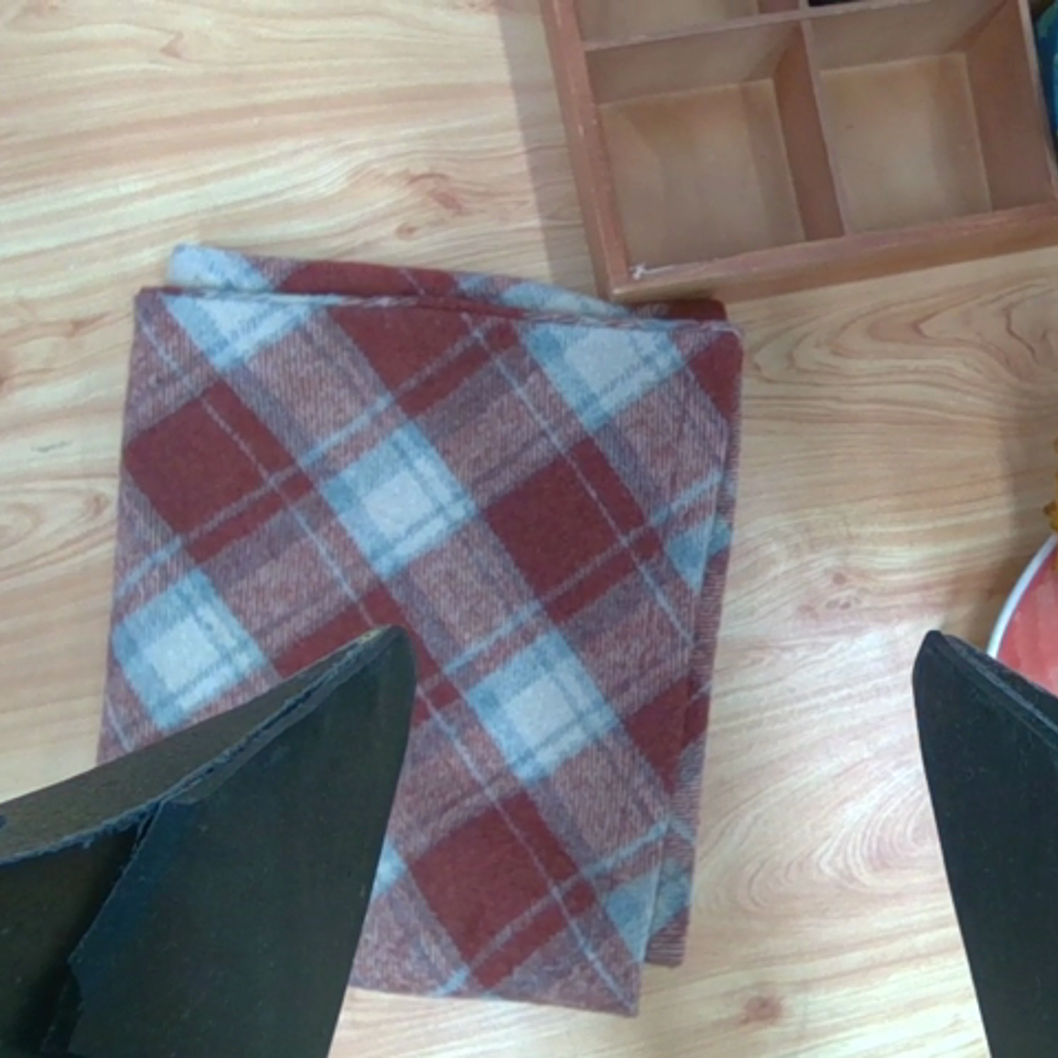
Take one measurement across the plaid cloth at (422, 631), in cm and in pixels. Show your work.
Physical span ≈ 21.4 cm
Opposite edges: (114, 602), (713, 660)
Apparent span = √((713 - 114)² + (660 - 602)²) = 602 px
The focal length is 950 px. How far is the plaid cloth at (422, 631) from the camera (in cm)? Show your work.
Depth = focal length × physical span / apparent span = 950 × 21.4 / 602 = 33.8 cm
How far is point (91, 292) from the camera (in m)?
0.356
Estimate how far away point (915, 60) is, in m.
0.392
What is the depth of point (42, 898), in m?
0.061
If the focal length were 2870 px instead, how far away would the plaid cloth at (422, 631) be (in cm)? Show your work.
Depth = focal length × physical span / apparent span = 2870 × 21.4 / 602 = 102.0 cm
